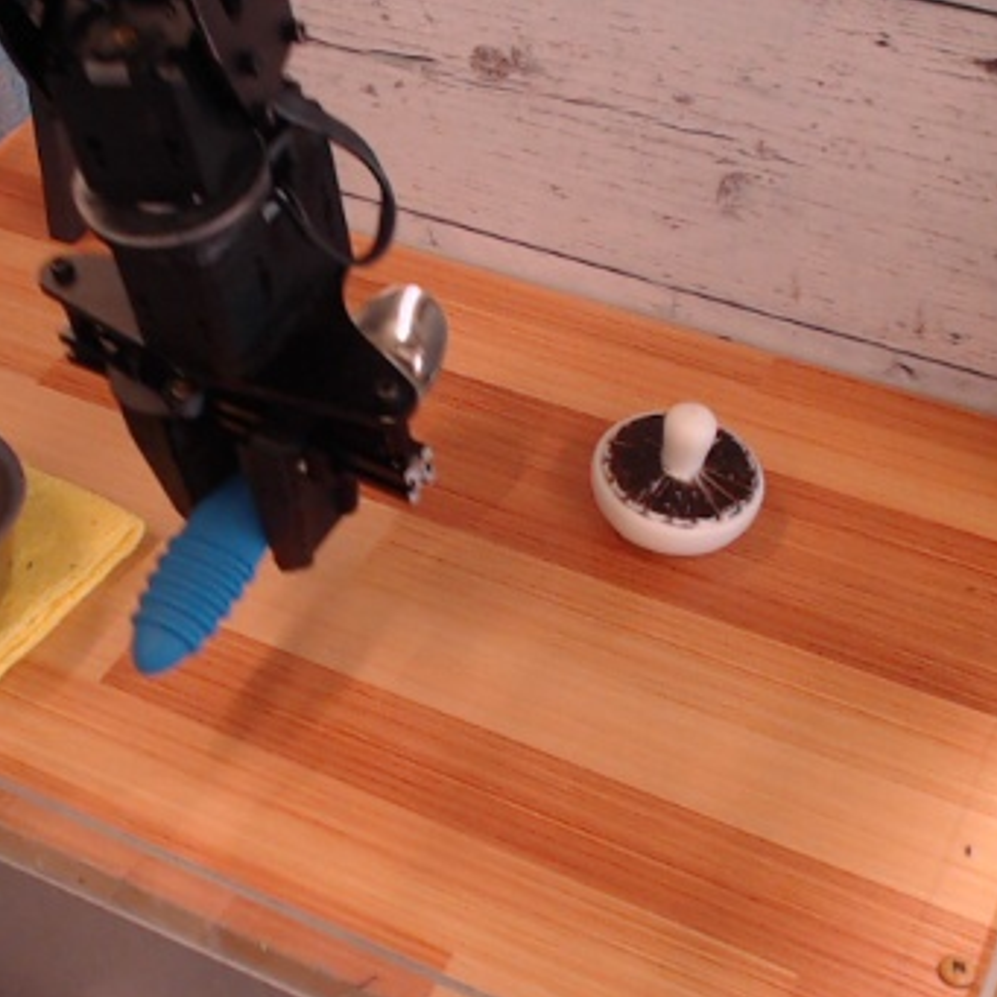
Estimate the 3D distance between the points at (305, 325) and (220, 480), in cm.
6.8
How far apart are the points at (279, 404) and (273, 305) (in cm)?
2.3
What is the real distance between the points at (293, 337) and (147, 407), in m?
0.043
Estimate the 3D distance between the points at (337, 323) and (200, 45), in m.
0.085
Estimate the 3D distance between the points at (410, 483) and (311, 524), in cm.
3.3
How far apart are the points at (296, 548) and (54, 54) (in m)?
0.136
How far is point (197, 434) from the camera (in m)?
0.430
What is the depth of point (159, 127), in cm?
33.6
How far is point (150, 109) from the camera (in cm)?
33.3
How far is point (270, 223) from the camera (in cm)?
37.3
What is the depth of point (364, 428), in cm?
39.6
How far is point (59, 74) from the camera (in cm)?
33.1
